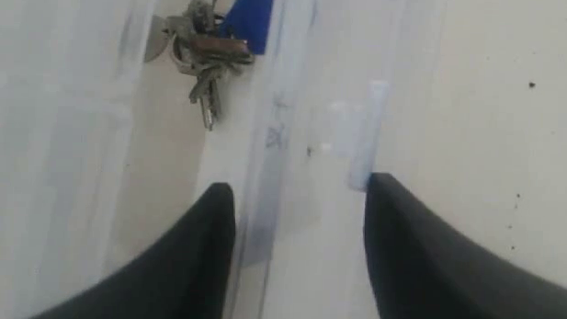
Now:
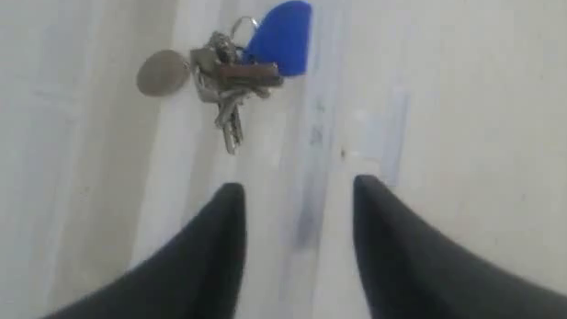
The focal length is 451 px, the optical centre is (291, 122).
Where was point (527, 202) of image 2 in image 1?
out of view
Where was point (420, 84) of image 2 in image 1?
[551, 65]
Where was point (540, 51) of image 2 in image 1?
out of view
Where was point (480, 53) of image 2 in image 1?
out of view
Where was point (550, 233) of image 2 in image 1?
out of view
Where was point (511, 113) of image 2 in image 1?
out of view
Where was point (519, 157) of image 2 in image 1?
out of view
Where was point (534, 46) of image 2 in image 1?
out of view
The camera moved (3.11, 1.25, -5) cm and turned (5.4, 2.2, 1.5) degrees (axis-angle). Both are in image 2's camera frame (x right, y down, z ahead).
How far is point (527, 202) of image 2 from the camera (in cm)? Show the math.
Same point in image 1: out of view, so can't triangulate
Depth by eye ≈ 20.3 cm
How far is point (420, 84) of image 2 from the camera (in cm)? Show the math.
Same point in image 1: (551, 65)
Lens distortion: small
Without the rotation = (551, 65) rotated by (-5.4, -2.2, -1.5) degrees = (525, 102)
Shift in x = 525 − 420 = 105 px
Pixels from centre = 525 − 291 = 234 px
Depth = (focal length × move right − pixels from centre × move ahead) / shift = (451 × 3.11 − 234 × (-5)) / 105 = (1402.61 − (-1170)) / 105 = 2572.61 / 105 = 24.5 cm
